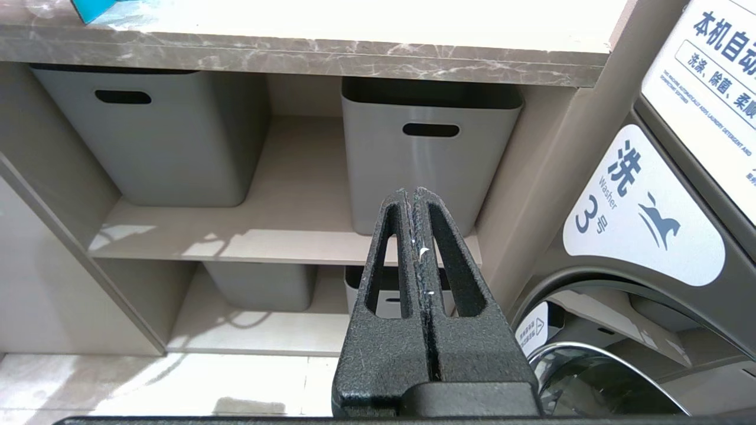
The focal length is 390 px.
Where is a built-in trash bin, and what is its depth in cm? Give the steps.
Pixel: (426, 127)
Edge pixels: (347, 155), (500, 156)
Apparent span = √((500 − 347)² + (156 − 155)²) = 153 px
Actual span ≈ 23.0 cm
Distance = focal length × actual span ÷ apparent span = 390 × 23.0 ÷ 153 = 58.6 cm
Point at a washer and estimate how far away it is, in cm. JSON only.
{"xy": [639, 291], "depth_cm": 30.1}
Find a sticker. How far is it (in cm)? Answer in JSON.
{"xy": [639, 223], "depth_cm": 29.9}
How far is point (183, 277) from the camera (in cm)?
106.4
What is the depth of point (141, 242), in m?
0.706
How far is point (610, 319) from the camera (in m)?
0.339
